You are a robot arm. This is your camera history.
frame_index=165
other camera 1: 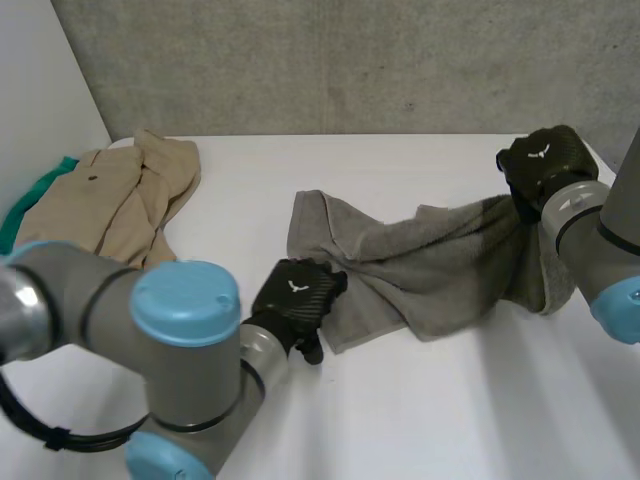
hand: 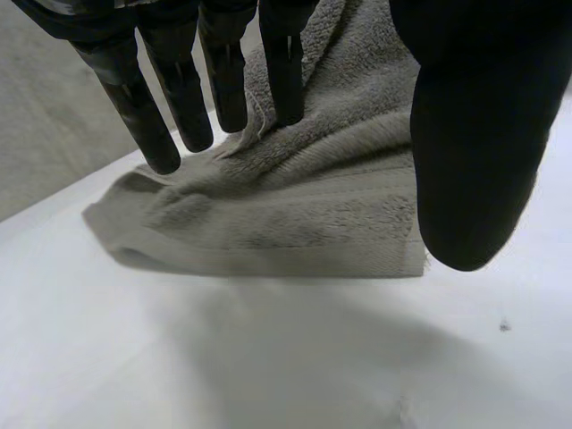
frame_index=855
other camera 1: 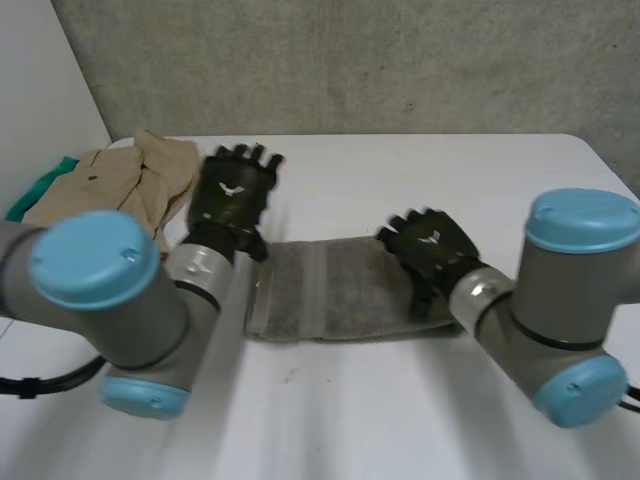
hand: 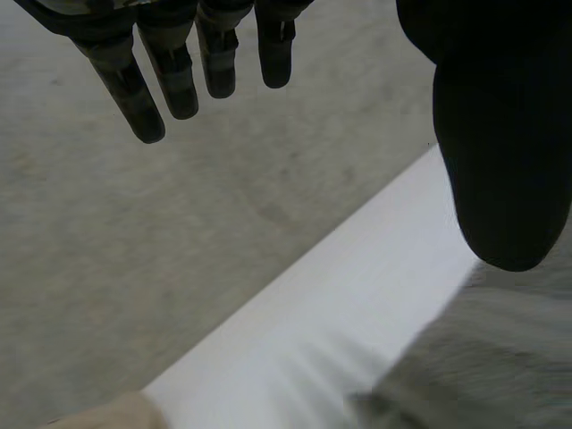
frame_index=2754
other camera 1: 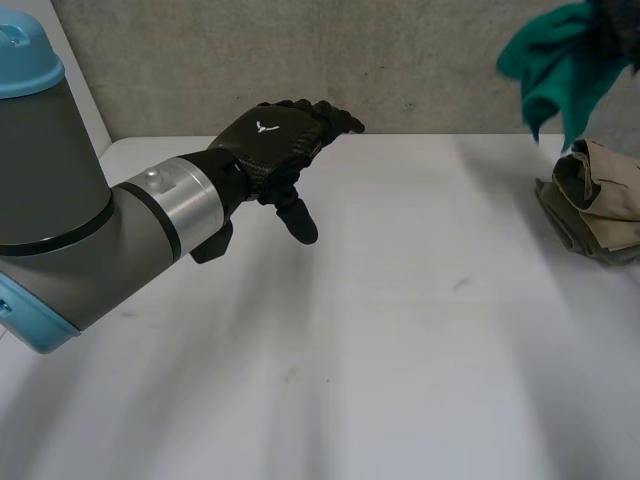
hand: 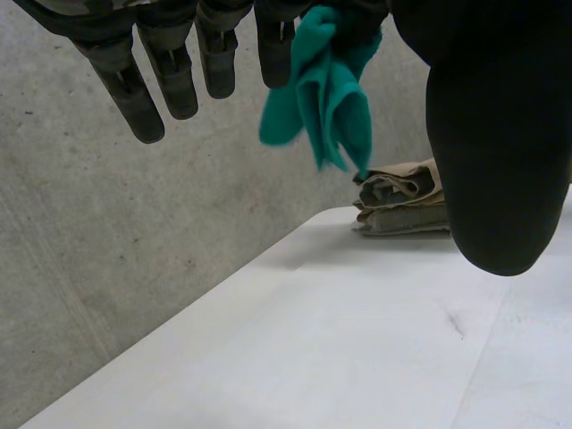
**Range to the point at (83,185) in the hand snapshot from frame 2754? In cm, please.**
It's about 59.5 centimetres away.

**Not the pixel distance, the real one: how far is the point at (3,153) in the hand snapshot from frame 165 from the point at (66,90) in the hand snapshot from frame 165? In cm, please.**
Looks like 14.1 centimetres.

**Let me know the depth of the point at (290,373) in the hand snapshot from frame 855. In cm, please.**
Maybe 35.6 centimetres.

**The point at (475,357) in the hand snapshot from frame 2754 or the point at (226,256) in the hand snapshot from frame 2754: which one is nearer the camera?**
The point at (475,357) in the hand snapshot from frame 2754.

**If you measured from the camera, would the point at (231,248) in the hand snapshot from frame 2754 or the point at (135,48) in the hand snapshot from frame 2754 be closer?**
The closer one is the point at (135,48) in the hand snapshot from frame 2754.

